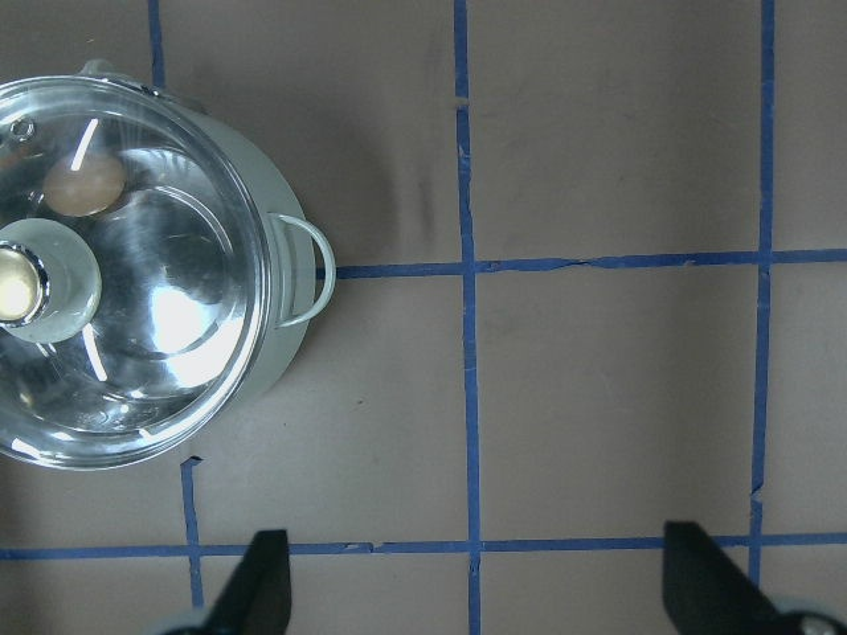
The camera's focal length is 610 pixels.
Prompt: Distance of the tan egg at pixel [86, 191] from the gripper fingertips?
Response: 398 mm.

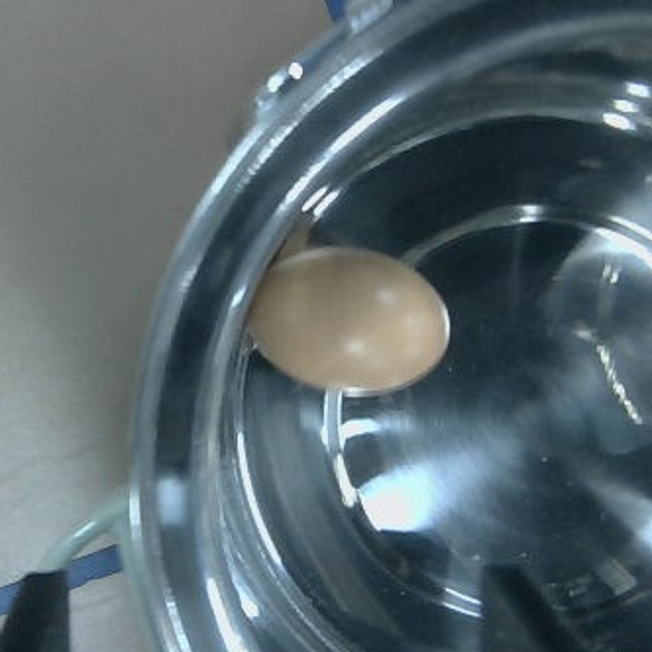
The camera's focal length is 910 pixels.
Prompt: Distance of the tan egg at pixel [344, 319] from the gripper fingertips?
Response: 114 mm.

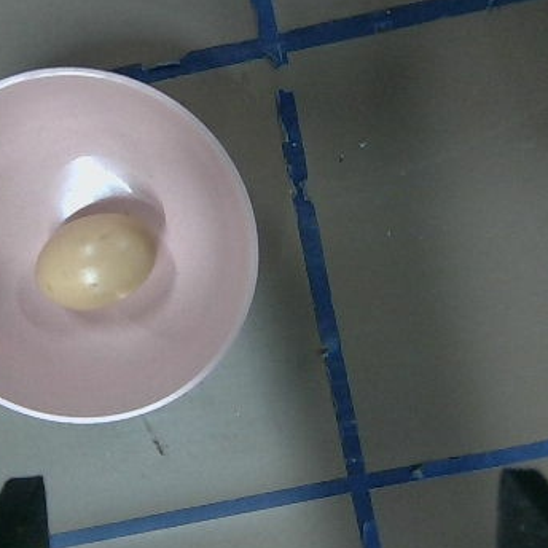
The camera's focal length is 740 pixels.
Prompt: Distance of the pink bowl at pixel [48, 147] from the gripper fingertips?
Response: 190 mm.

